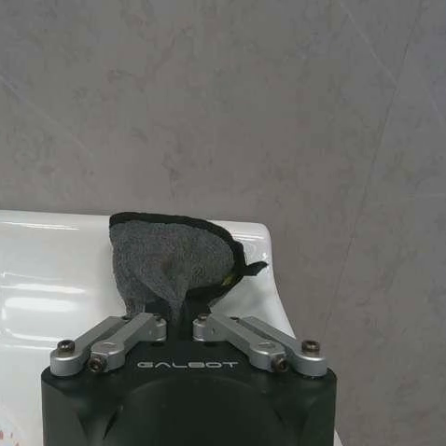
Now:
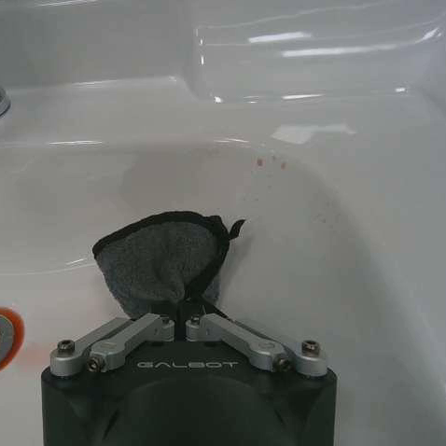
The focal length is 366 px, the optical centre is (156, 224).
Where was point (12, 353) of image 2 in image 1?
out of view
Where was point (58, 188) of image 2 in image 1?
out of view
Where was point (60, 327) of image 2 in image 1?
out of view
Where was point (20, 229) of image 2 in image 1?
out of view
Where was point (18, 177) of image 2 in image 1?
out of view
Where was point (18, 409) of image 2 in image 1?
out of view
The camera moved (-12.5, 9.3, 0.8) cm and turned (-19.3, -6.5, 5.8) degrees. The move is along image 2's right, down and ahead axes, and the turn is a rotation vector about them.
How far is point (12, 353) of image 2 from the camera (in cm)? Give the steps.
Match in image 1: out of view, so can't triangulate
Estimated depth ≈ 29.4 cm
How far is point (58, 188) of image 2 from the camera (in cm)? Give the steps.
Match in image 1: out of view, so can't triangulate
Estimated depth ≈ 29.3 cm
